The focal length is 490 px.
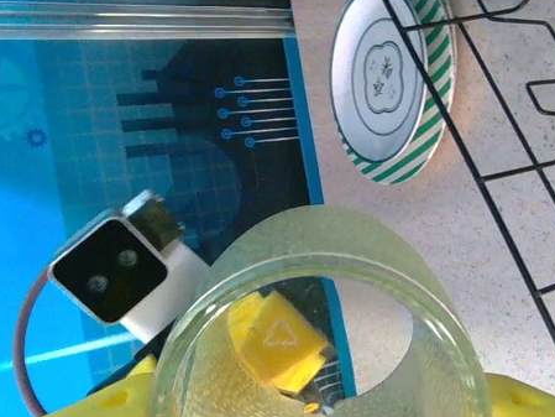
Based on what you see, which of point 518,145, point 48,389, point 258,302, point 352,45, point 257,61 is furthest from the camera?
point 257,61

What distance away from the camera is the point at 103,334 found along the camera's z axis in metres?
0.769

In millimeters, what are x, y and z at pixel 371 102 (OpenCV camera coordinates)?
(118, -132, 602)

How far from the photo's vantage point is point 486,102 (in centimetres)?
45.5

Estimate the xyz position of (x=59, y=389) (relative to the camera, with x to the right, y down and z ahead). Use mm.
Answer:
(-326, 272, 740)

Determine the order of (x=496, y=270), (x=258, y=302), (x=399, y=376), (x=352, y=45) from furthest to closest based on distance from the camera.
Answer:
(x=352, y=45) > (x=496, y=270) > (x=258, y=302) > (x=399, y=376)

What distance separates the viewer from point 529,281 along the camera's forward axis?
0.961 ft

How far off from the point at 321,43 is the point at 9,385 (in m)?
0.688

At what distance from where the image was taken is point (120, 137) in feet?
2.652

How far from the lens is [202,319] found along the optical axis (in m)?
0.078

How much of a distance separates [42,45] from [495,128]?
0.683m

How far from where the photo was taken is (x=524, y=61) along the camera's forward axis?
408mm

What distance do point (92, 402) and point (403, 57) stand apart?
52.0 centimetres

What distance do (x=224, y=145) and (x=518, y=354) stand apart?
583mm

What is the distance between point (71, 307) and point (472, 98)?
25.27 inches

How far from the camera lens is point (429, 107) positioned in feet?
1.666

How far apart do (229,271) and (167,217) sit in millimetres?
170

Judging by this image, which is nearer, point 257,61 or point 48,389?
point 48,389

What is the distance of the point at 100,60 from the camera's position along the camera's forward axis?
2.653ft

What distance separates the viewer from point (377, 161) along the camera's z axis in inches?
22.49

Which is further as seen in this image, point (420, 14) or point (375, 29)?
point (375, 29)

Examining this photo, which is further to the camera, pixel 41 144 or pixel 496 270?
pixel 41 144

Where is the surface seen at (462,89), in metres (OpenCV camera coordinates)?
(0.189, -0.121, 0.483)
